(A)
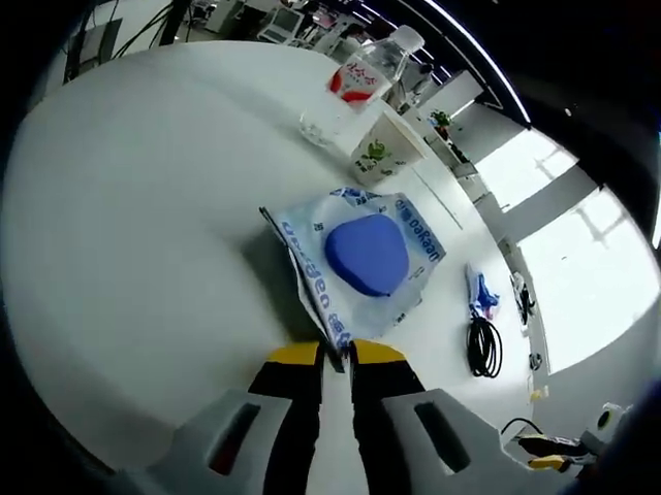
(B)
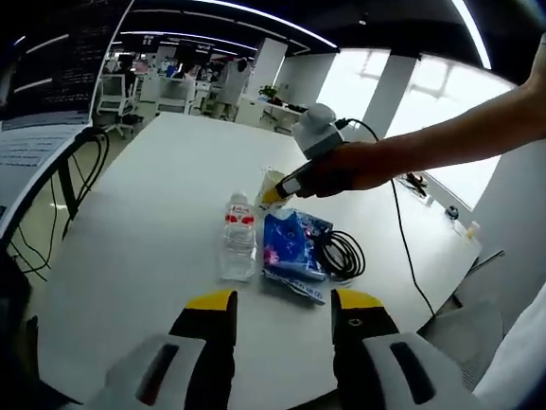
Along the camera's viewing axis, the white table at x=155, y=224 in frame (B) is 0.300 m out.
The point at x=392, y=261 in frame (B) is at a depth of 0.424 m.
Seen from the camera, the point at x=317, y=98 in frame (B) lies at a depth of 4.423 m.
